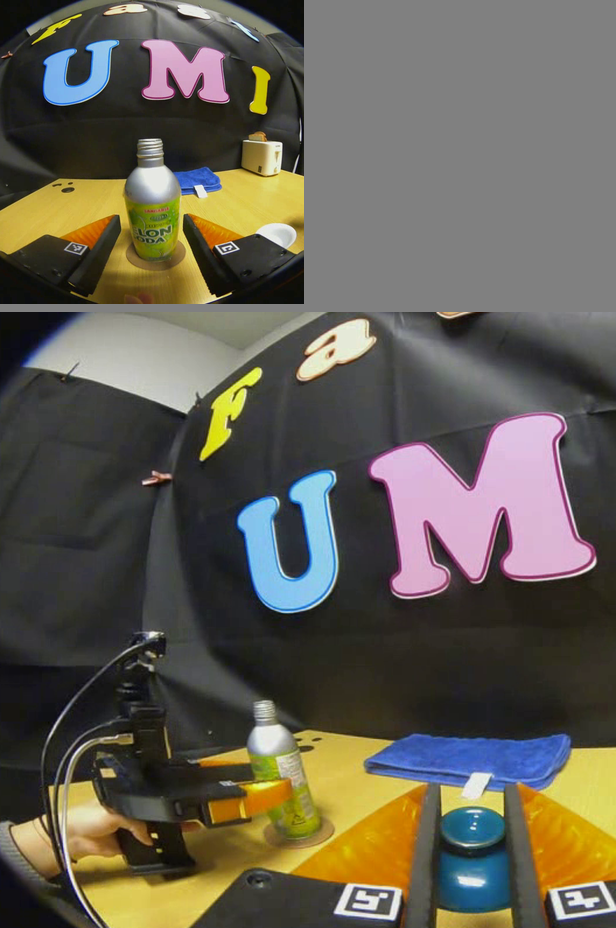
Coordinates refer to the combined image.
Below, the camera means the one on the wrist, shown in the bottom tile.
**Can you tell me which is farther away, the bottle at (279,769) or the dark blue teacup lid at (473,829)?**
bottle

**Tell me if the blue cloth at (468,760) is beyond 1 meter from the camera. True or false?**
False.

